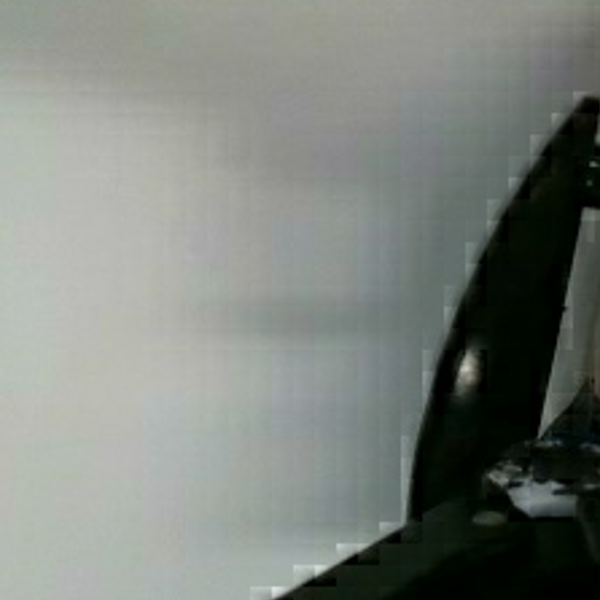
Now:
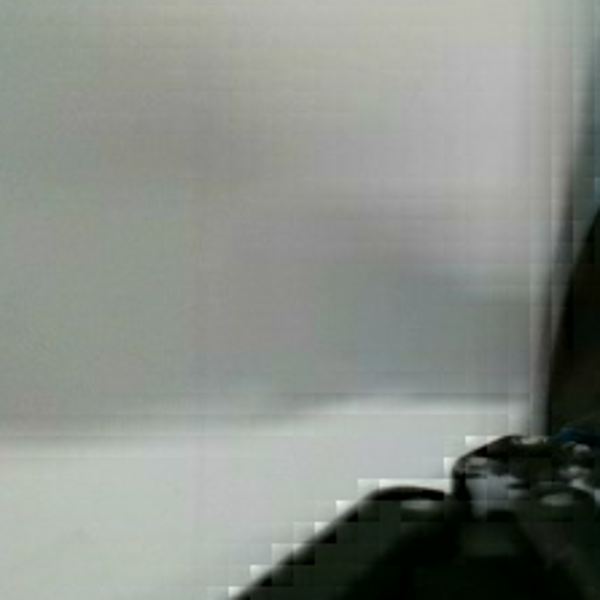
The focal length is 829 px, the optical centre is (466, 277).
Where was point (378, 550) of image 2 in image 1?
on the gripper
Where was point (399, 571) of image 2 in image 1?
on the gripper
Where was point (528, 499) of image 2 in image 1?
on the gripper
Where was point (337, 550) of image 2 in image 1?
on the gripper
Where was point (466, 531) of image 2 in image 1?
on the gripper
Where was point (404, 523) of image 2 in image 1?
on the gripper
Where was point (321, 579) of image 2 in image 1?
on the gripper
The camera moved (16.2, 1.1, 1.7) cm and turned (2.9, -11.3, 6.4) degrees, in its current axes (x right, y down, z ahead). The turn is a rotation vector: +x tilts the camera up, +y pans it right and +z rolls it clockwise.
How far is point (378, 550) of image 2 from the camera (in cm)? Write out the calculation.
In image 1: it moves with the camera, so can't triangulate
Estimated depth ≈ 9.7 cm
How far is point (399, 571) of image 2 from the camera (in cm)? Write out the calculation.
In image 1: it moves with the camera, so can't triangulate
Estimated depth ≈ 9.3 cm
